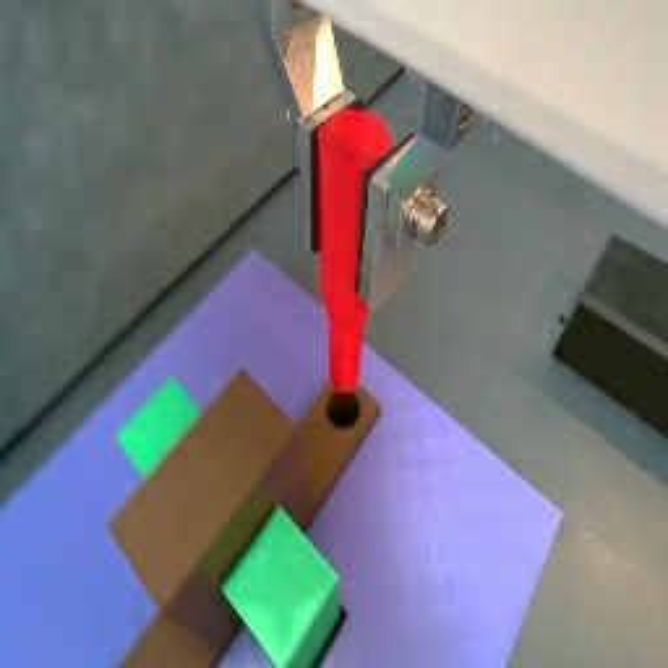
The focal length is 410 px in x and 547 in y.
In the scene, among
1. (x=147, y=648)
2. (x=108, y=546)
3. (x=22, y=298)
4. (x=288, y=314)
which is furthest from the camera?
(x=22, y=298)

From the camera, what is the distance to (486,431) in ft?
0.946

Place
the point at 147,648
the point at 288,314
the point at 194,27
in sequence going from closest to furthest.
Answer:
the point at 147,648 < the point at 288,314 < the point at 194,27

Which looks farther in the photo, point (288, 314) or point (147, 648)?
point (288, 314)

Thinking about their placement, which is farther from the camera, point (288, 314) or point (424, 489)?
point (288, 314)

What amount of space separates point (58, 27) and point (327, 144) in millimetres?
300

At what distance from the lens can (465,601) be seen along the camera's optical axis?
19.2cm

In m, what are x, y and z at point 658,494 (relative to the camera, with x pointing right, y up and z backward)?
(0.218, -0.077, -0.265)

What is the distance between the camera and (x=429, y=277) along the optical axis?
0.356 meters

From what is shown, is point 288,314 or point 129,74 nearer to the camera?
point 288,314

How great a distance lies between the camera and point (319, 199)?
14.2 centimetres

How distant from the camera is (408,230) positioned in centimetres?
12.1

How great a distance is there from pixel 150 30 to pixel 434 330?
0.302 metres

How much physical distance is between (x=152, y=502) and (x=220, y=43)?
0.344 m

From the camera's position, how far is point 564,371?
309 mm

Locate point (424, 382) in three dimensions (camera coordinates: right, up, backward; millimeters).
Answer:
(74, -26, -309)

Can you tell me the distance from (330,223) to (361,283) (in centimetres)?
1.8

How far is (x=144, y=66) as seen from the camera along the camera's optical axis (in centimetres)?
33.8

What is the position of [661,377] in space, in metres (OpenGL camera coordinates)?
(0.218, -0.020, -0.263)

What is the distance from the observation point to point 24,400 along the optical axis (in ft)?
0.963

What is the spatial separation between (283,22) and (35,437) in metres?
0.297

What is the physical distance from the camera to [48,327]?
0.990ft

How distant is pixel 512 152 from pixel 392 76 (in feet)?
0.547
